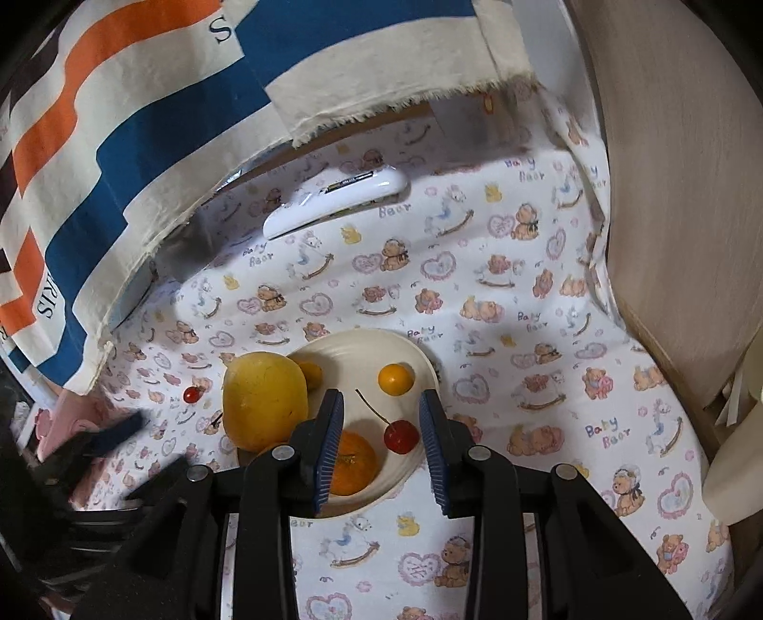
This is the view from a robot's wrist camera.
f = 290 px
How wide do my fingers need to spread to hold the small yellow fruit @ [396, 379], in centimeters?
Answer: 2.9cm
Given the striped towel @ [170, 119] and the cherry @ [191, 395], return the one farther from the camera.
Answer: The cherry
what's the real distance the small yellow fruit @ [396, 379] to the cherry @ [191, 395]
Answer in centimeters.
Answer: 30.8cm
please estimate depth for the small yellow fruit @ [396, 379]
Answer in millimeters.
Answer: 239mm
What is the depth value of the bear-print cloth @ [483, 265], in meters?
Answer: 0.277m
